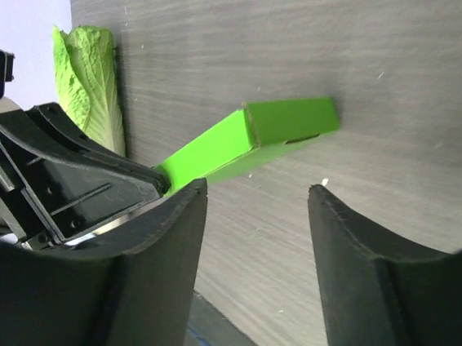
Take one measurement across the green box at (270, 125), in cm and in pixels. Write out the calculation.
True size ~ 12.8 cm
Edge pixels: (167, 175), (329, 98)
Size in pixels = sqrt((329 - 167)**2 + (175 - 98)**2) = 179 px
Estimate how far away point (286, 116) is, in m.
0.182
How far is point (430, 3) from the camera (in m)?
0.171
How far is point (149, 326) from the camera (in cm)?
7.7
